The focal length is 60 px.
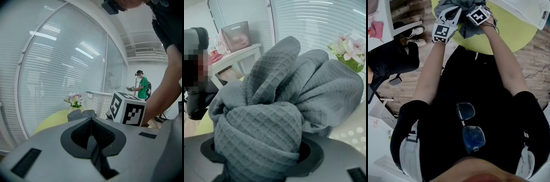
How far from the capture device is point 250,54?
57.4 centimetres

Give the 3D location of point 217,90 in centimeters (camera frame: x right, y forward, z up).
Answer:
(-63.3, 53.2, 1.9)

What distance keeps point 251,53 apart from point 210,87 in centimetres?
60.4

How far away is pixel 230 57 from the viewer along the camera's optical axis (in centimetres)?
41.7

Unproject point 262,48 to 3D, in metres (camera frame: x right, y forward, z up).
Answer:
(-0.119, 0.634, 0.468)

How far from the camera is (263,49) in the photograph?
63.6cm

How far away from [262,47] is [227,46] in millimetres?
352

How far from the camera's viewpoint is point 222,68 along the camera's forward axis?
0.404 metres

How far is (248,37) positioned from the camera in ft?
1.641

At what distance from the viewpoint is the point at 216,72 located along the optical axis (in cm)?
37.5

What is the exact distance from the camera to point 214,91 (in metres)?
0.520

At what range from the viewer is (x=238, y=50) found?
1.655ft

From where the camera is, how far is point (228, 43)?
0.422 meters
